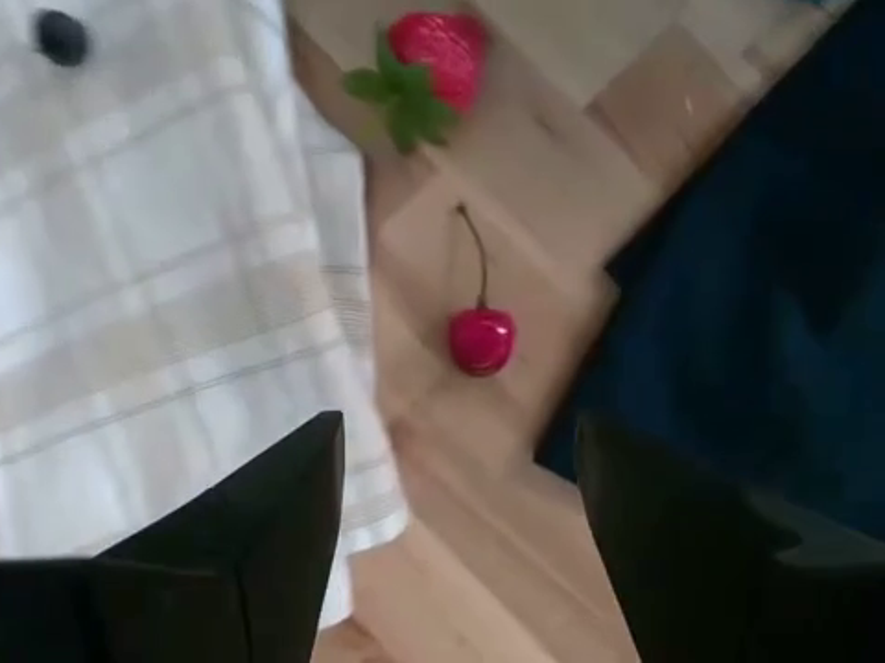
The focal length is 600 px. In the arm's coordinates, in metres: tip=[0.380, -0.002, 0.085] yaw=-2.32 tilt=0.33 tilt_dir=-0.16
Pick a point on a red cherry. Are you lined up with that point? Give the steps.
Red cherry: pixel (480, 325)
Spot straight below the gripper: (494, 371)
Gap right in the image ≈ -0.004 m
Gap up in the image ≈ 0.014 m
Image right, in the arm's axes = (cos(yaw), sin(yaw)) = (cos(-2.32), sin(-2.32)) = (-0.681, -0.732)
Image up, in the arm's axes = (-sin(yaw), cos(yaw)) = (0.732, -0.681)
Move = gap right × image right + gap up × image up = -0.004 × (-0.681, -0.732) + 0.014 × (0.732, -0.681) = (0.013, -0.007) m
New position = tip + move = (0.380, -0.002) + (0.013, -0.007) = (0.393, -0.009) m
Distance to move = √(0.013² + (-0.007)²) = 0.015 m
Lined up (within 0.02 m)? 0.015 < 0.02, so yes
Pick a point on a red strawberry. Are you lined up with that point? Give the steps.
Red strawberry: pixel (439, 39)
Spot straight below the gripper: (494, 371)
Gap right in the image ≈ -0.016 m
Gap up in the image ≈ 0.093 m
Image right, in the arm's axes = (cos(yaw), sin(yaw)) = (cos(-2.32), sin(-2.32)) = (-0.681, -0.732)
Image up, in the arm's axes = (-sin(yaw), cos(yaw)) = (0.732, -0.681)
Move = gap right × image right + gap up × image up = -0.016 × (-0.681, -0.732) + 0.093 × (0.732, -0.681) = (0.079, -0.052) m
New position = tip + move = (0.380, -0.002) + (0.079, -0.052) = (0.459, -0.054) m
Distance to move = √(0.079² + (-0.052)²) = 0.095 m
Lined up (within 0.02 m)? 0.095 ≥ 0.02, so no
